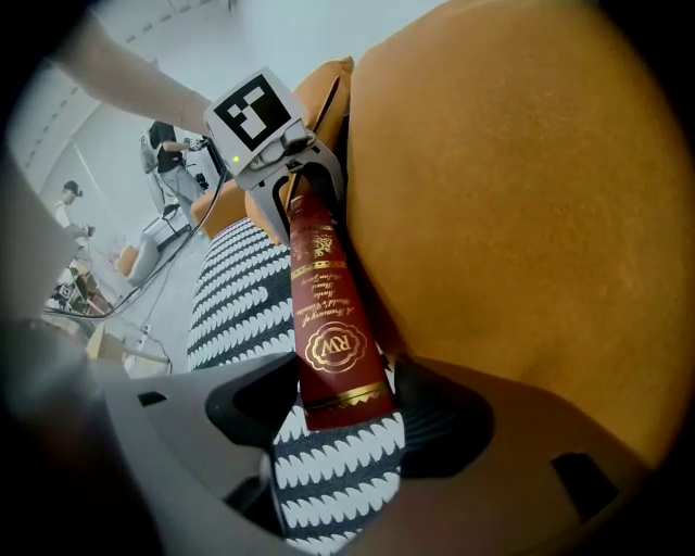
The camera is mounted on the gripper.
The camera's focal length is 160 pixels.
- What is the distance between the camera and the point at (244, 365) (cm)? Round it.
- 6 cm.
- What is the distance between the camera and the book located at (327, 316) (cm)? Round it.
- 10 cm.
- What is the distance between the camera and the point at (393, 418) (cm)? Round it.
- 18 cm.
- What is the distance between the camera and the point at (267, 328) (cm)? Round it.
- 29 cm.
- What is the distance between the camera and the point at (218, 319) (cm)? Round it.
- 32 cm.
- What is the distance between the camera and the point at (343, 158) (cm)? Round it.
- 36 cm.
